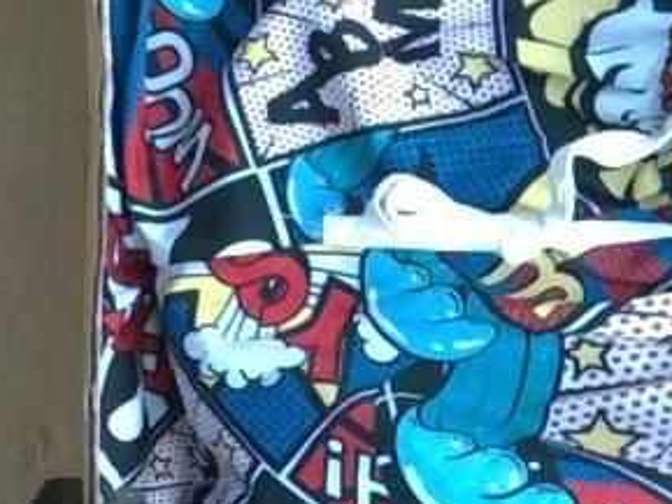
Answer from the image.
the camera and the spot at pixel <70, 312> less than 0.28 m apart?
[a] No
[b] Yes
b
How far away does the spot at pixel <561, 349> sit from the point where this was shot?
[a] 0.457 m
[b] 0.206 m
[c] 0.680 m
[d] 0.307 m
a
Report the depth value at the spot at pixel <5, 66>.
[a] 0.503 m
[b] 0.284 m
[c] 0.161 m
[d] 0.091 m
c
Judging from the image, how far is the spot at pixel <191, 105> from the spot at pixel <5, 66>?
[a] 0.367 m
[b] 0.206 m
a
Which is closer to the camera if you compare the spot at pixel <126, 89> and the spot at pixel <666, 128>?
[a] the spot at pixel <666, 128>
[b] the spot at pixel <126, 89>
a
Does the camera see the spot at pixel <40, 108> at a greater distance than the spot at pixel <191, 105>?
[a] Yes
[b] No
b
